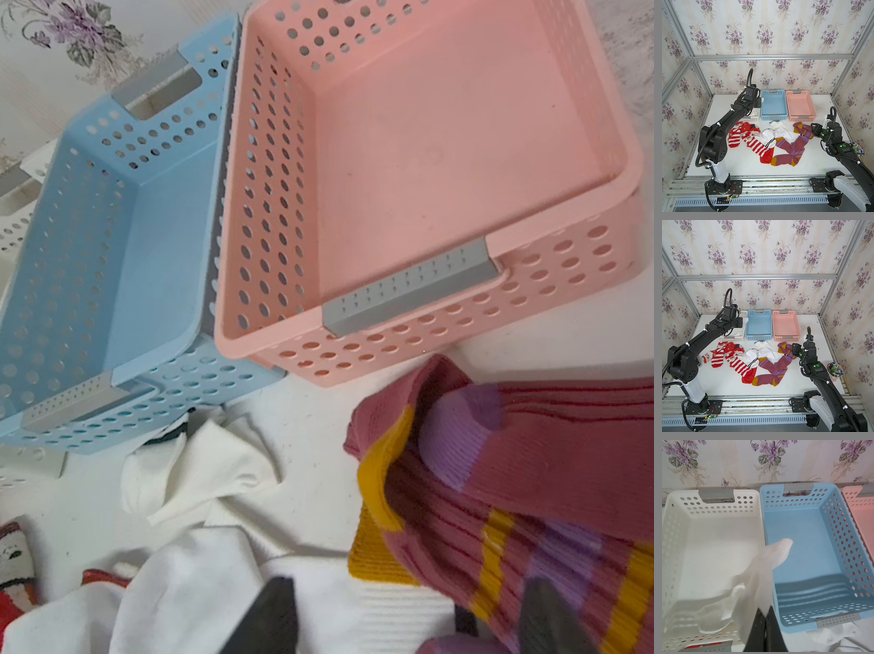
Now find how far the maroon socks at pixel column 623, row 474 is from point column 588, row 360. Give it in inches.
=> I'd say 2.6 inches.
Now find how far point column 633, row 579 is from point column 404, row 562. Give it in inches.
=> I'd say 3.4 inches.
Now find how far point column 549, row 473 is from point column 573, row 497. Give it in inches.
=> I'd say 0.5 inches.
Now find how far point column 101, row 506 is from point column 120, row 35. Give it in inches.
=> I'd say 15.8 inches.
